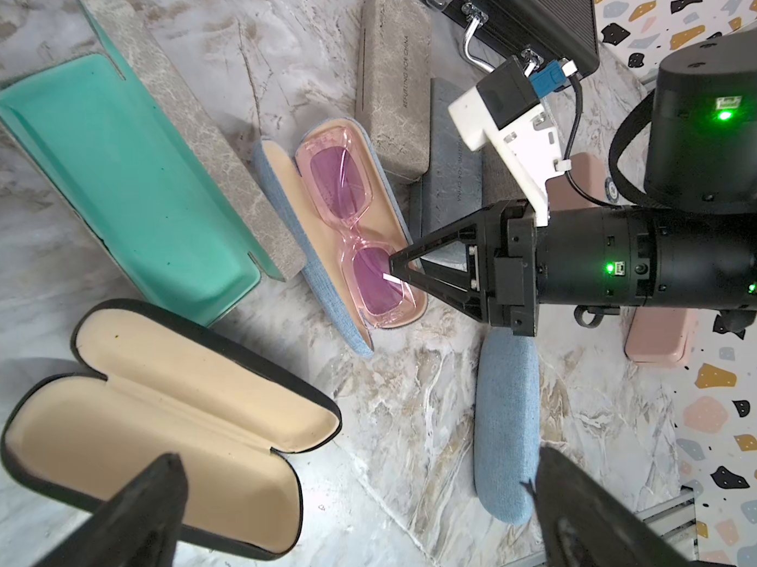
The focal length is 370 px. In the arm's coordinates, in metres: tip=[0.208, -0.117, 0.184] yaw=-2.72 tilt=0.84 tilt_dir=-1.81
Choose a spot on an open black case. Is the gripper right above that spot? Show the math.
Open black case: pixel (170, 418)
Where the gripper would land: (208, 383)
Error right in the image ≈ -0.020 m
Error up in the image ≈ -0.018 m
Image right, in the arm's axes = (cos(yaw), sin(yaw)) = (cos(-2.72), sin(-2.72)) = (-0.912, -0.409)
Image up, in the arm's axes = (-sin(yaw), cos(yaw)) = (0.409, -0.912)
Move = error right · image right + error up · image up = -0.020 · (-0.912, -0.409) + (-0.018) · (0.409, -0.912) = (0.011, 0.025) m
Target = tip + move = (0.208, -0.117) + (0.011, 0.025) = (0.219, -0.092) m
Distance to move = √(0.011² + 0.025²) = 0.027 m
Lined up (within 0.02 m)? 0.027 ≥ 0.02, so no
